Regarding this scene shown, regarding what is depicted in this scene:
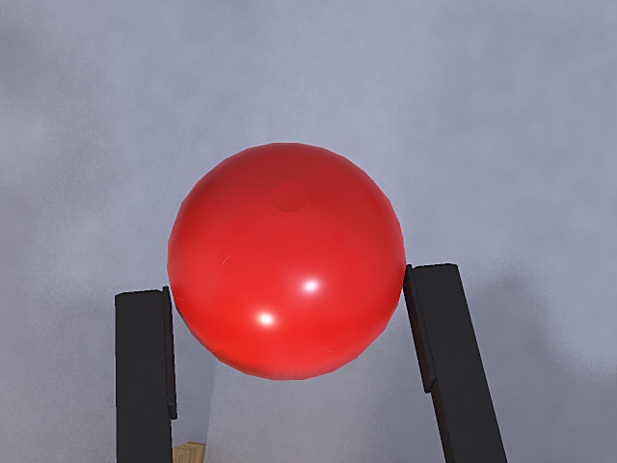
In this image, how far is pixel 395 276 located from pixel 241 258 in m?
0.04

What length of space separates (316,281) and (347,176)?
0.112 feet

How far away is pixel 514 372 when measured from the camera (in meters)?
1.09

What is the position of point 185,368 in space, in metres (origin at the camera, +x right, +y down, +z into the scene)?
(-0.150, 0.167, 1.092)

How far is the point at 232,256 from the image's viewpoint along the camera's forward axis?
9.24 inches

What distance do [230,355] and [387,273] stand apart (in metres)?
0.05

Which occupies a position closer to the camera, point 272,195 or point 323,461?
point 272,195

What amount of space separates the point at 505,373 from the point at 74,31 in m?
0.70

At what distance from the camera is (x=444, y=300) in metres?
0.26

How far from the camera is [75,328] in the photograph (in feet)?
3.61

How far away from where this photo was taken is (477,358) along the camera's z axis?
25.0 cm

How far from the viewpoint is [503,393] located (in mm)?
1087

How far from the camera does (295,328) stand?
23.6cm

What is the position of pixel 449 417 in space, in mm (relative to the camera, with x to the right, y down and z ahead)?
(38, 50, 240)

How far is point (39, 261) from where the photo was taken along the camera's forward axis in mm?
1116

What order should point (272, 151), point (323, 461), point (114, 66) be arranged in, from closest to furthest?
1. point (272, 151)
2. point (323, 461)
3. point (114, 66)

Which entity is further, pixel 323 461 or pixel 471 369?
pixel 323 461

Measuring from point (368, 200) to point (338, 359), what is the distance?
4.5cm

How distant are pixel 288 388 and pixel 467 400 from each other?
2.820 feet

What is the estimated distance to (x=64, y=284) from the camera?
1.11m

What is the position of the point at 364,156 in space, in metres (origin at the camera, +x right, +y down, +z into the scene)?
(0.072, -0.095, 1.140)

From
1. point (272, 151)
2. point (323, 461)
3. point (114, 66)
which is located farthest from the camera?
point (114, 66)
